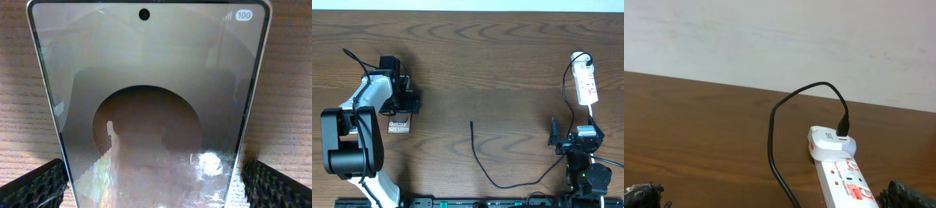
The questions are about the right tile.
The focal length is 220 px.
Relative to the fingertips, the closer of the adapter at pixel (827, 141) and the socket at pixel (846, 193) is the socket.
